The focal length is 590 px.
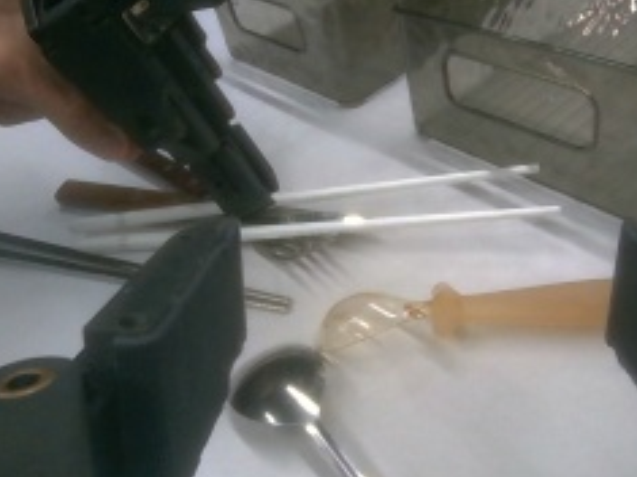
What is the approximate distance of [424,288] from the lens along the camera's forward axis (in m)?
0.254

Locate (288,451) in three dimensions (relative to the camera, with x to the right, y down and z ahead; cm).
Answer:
(-1.0, 7.6, 21.4)

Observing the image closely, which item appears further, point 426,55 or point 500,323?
point 426,55

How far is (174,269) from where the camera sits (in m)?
0.082

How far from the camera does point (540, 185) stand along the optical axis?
282 mm

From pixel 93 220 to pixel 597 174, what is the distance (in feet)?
0.874

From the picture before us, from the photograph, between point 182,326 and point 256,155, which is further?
point 256,155

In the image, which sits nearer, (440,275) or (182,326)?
(182,326)

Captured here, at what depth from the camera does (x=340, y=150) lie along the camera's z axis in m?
0.346

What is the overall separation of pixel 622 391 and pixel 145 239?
240mm

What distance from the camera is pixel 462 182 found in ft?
0.980

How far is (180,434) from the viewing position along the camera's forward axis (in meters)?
0.074

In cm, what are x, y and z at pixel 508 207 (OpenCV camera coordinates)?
(9.2, -1.5, 27.8)

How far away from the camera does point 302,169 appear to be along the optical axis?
34.1 centimetres

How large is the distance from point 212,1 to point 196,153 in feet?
0.209

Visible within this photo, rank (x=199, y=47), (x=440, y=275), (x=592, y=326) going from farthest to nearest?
(x=199, y=47) > (x=440, y=275) > (x=592, y=326)

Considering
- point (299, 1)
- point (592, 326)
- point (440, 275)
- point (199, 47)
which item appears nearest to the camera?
point (592, 326)

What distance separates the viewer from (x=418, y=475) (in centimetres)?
19.6

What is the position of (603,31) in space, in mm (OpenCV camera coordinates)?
(192, -140, 375)

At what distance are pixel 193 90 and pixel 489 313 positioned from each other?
0.171 meters

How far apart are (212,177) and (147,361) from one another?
219 millimetres

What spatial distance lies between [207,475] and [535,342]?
0.130 meters

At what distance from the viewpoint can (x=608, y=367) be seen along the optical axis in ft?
0.678
